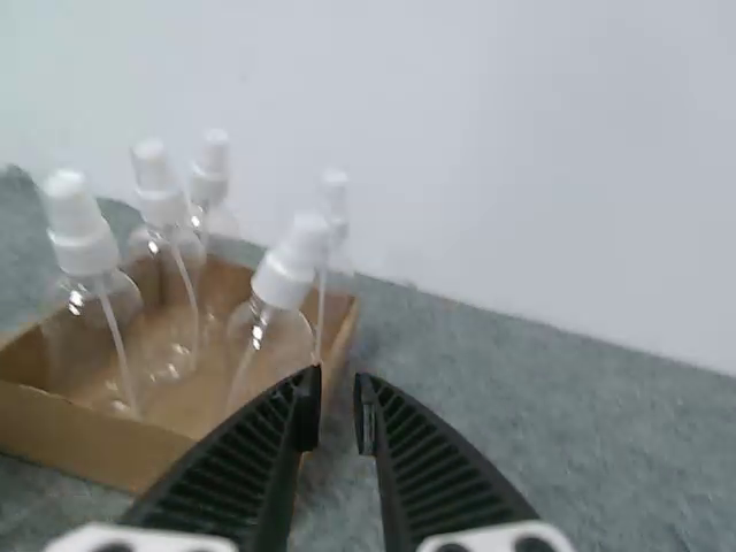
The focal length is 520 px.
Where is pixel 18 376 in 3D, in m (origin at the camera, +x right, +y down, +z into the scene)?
(-0.194, 0.054, 0.280)

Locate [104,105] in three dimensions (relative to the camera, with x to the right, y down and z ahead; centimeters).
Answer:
(-28.2, -17.7, 53.4)

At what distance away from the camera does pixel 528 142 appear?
0.454 meters

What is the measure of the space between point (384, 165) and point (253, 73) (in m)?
0.147

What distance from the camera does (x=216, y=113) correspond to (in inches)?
20.06

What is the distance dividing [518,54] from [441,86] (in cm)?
6.7

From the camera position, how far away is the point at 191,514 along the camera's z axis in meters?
0.080

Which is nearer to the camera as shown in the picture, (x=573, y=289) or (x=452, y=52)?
(x=452, y=52)

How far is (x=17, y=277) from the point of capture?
47.1cm

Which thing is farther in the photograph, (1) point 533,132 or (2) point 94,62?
(2) point 94,62

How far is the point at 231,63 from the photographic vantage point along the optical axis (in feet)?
1.579

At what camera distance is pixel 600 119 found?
1.417 feet

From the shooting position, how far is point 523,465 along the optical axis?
0.349 meters

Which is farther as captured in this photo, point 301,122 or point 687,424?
point 301,122

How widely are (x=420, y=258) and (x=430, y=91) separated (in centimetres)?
16.4

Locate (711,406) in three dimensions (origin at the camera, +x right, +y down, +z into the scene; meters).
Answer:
(0.287, 0.112, 0.450)

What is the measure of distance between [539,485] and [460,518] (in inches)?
11.23

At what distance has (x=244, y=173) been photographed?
53.5 centimetres

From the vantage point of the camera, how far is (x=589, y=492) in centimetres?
33.4

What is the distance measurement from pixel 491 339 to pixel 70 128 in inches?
19.38

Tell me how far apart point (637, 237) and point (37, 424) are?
473mm
